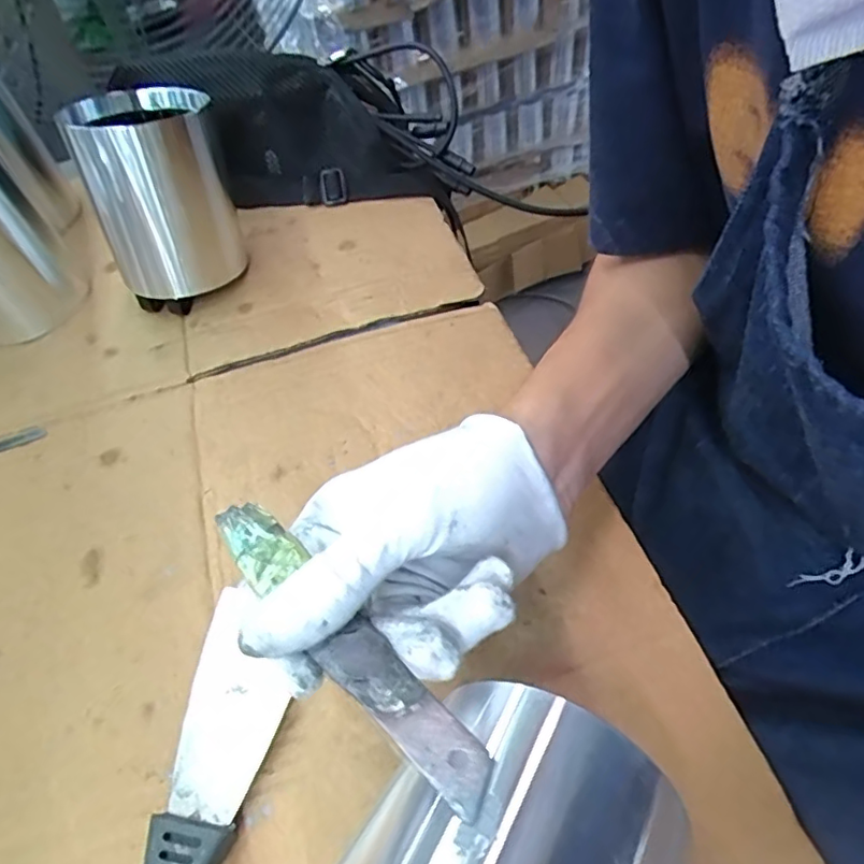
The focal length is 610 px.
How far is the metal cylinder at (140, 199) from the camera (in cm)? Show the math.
Opposite edges: (93, 95), (187, 312)
Real span: about 16.0 cm
Apparent span = sqrt((187 - 93)^2 + (312 - 95)^2) = 236 px
Depth = focal length * real span / apparent span = 610 * 16.0 / 236 = 41.4 cm
